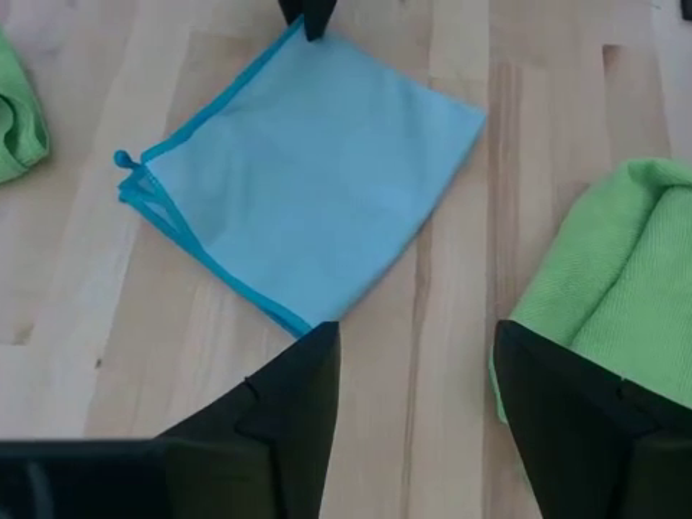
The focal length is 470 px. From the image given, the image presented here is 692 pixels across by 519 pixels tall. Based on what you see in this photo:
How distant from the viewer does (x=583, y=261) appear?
0.280 m

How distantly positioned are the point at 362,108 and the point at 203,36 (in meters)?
0.139

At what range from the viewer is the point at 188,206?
32.2 cm

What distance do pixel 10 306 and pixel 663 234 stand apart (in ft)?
1.344

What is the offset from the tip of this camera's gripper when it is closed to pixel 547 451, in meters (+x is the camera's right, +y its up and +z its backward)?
(0.018, -0.014, 0.030)

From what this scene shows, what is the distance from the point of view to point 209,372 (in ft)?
0.944

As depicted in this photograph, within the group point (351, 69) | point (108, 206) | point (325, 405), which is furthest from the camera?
point (351, 69)

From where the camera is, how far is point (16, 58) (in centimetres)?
36.4

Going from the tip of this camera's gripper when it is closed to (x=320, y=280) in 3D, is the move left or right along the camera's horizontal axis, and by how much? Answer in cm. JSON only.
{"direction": "left", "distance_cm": 3.3}

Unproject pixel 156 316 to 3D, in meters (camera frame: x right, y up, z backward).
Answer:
(-0.118, -0.036, -0.300)

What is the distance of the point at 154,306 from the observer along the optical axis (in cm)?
30.2

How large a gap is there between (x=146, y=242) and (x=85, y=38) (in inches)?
7.17

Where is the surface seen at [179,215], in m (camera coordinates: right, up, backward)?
(-0.111, 0.029, -0.319)

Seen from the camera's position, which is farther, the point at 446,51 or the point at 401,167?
the point at 446,51

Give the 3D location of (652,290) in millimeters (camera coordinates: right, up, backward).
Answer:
(185, -19, -267)

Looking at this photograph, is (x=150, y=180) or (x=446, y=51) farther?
(x=446, y=51)

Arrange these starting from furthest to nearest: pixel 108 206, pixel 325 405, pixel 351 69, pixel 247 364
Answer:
1. pixel 351 69
2. pixel 108 206
3. pixel 247 364
4. pixel 325 405

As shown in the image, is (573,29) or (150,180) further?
(573,29)

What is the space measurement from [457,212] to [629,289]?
0.118 metres

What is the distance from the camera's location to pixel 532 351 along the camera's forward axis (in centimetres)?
8.5

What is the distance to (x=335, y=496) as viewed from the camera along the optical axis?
0.865 ft

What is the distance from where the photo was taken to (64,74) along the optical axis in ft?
1.180

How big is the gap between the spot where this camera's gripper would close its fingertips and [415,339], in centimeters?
18.8

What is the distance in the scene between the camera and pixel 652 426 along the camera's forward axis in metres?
0.057

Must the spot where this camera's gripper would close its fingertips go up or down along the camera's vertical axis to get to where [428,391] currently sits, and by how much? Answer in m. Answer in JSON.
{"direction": "down", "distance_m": 0.061}

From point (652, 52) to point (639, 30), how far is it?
23 mm

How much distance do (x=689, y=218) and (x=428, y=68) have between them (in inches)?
8.33
